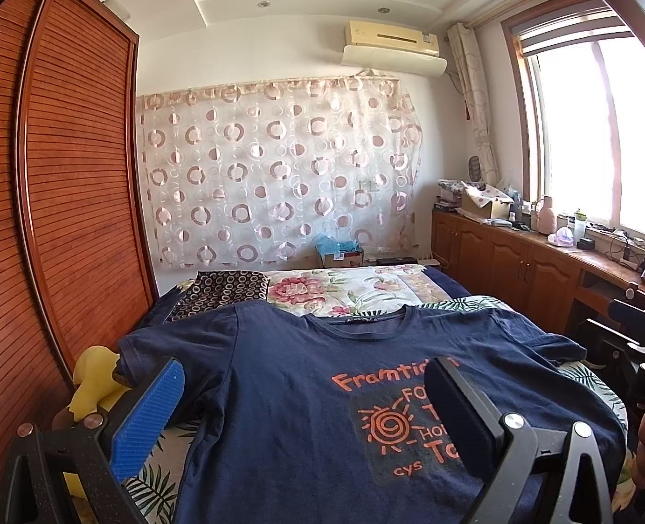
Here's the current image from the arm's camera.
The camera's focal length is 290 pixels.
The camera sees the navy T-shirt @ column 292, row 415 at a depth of 0.3 meters.
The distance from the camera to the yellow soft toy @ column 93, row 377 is 0.4 meters.
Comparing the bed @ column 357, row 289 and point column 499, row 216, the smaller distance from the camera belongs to the bed @ column 357, row 289.
